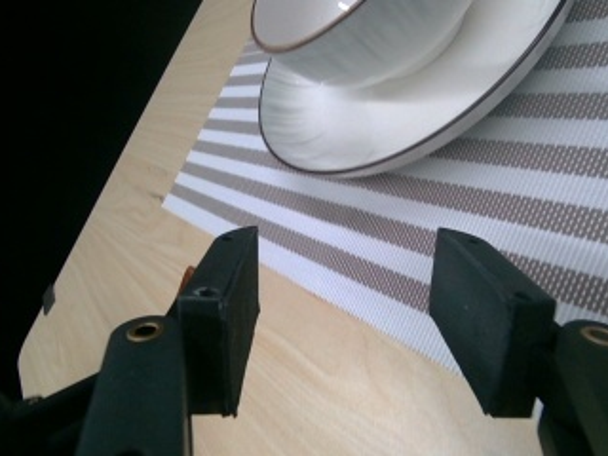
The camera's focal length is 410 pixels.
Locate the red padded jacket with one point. I can't spot any red padded jacket.
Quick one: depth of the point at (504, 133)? about 173 mm
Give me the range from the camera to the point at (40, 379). about 434 mm
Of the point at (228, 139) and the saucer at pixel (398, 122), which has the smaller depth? the saucer at pixel (398, 122)
